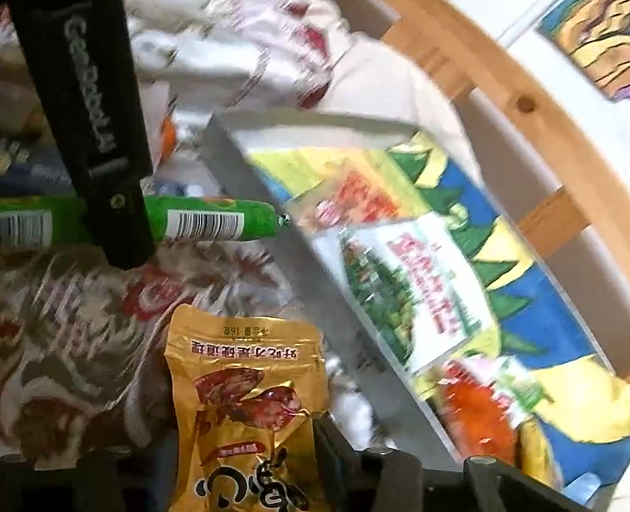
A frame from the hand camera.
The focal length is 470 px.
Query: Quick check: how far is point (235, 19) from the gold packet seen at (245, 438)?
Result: The actual distance between point (235, 19) and the gold packet seen at (245, 438) is close to 14.2 inches.
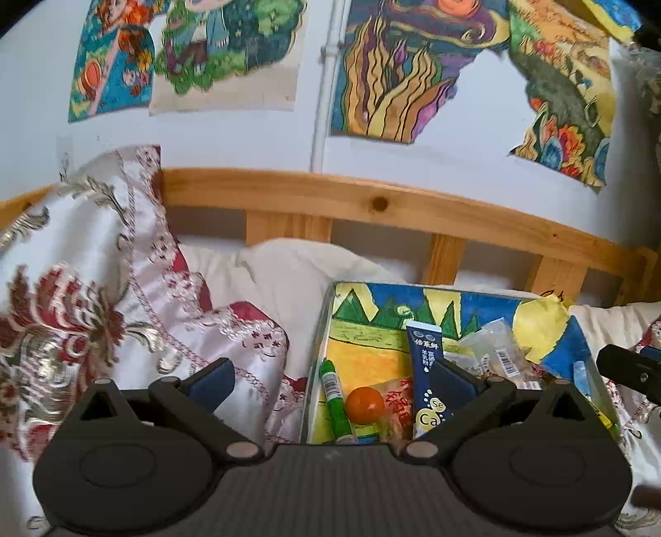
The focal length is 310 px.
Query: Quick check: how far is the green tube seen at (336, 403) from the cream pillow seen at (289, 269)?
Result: The actual distance between the green tube seen at (336, 403) and the cream pillow seen at (289, 269) is close to 6.9 inches.
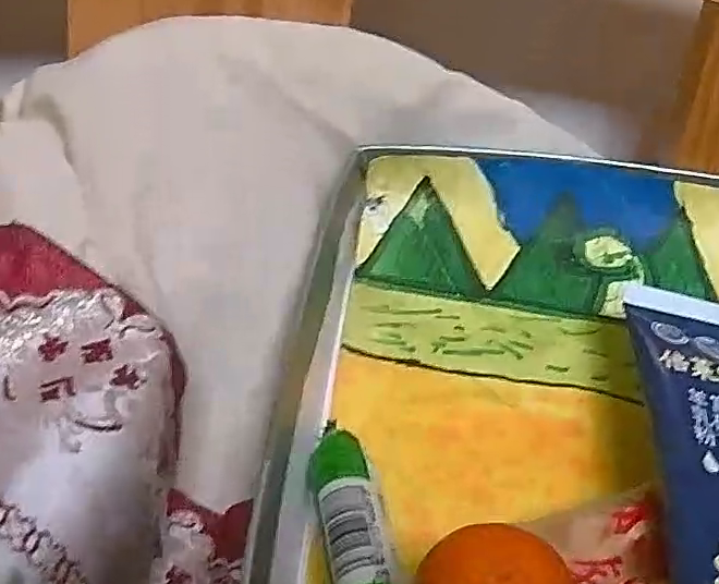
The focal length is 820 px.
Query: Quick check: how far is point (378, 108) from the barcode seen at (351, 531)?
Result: The actual distance between point (378, 108) and the barcode seen at (351, 531) is close to 6.5 inches.
